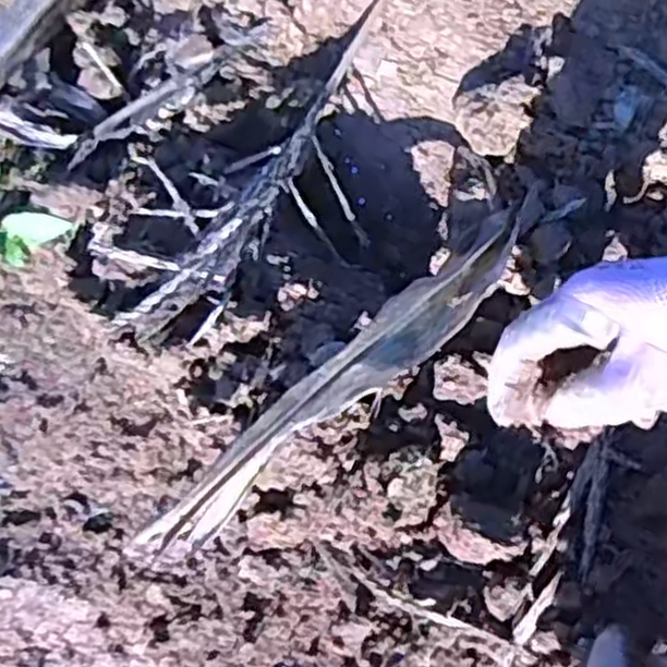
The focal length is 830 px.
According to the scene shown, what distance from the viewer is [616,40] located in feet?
1.73

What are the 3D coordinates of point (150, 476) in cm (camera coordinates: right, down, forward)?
(-9.7, 7.8, 50.0)

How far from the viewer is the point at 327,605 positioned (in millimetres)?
474

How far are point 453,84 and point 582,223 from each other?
139 mm

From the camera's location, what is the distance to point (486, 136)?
50.2 centimetres

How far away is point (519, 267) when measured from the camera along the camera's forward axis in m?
0.49

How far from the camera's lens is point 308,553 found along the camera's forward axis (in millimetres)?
468

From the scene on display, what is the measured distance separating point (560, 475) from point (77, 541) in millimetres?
273

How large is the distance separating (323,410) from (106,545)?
16.3 centimetres

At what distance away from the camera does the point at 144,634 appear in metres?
0.49

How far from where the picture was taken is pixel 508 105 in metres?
0.49

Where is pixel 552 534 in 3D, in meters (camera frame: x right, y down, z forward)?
(0.118, 0.107, 0.437)

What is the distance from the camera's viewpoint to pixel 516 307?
497mm

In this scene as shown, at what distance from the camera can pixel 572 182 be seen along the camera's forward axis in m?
0.51

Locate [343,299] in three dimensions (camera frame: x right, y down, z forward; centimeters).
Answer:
(0.9, -2.0, 48.1)
